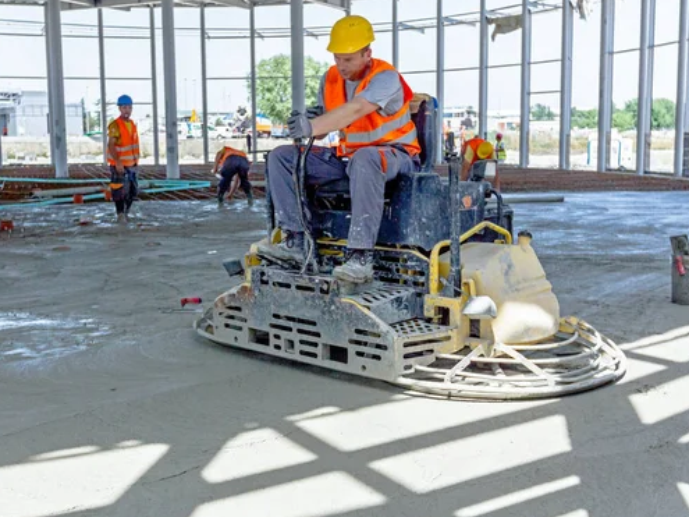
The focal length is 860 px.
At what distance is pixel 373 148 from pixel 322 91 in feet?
2.44

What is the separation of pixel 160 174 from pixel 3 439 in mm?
21112

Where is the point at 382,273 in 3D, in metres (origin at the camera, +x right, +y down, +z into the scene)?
(0.20, 0.08, 4.69)

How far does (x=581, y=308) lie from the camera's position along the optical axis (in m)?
5.92

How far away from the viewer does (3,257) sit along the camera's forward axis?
27.9ft

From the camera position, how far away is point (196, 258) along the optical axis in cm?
838

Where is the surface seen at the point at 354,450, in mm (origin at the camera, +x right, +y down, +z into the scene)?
(37, 730, 3284)

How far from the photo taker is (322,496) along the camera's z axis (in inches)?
113

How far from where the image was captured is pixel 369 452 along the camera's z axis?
3.27 meters

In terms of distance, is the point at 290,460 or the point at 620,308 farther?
the point at 620,308

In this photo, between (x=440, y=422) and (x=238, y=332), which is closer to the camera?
(x=440, y=422)

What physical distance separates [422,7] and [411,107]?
24.9 m

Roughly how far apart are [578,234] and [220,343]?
6351mm

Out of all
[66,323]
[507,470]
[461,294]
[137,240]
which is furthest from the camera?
[137,240]

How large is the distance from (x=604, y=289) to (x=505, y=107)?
876 inches

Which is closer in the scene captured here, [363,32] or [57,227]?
[363,32]

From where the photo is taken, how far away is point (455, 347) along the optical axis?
14.1 ft

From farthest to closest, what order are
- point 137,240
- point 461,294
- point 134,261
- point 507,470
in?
point 137,240 → point 134,261 → point 461,294 → point 507,470

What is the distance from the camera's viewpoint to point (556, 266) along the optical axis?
778 centimetres

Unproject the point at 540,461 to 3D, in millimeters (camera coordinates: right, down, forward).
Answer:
(718, 743, 3169)

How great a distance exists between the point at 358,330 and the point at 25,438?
1.60 metres

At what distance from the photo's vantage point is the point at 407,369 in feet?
13.5

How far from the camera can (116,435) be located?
3.45 m
